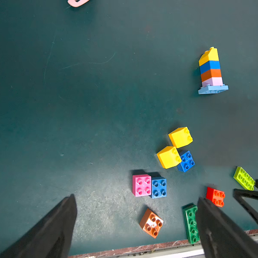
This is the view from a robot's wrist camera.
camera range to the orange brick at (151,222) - 26.4 centimetres.
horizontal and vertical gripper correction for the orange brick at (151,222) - Right by 2.6 centimetres; down by 17.9 centimetres.
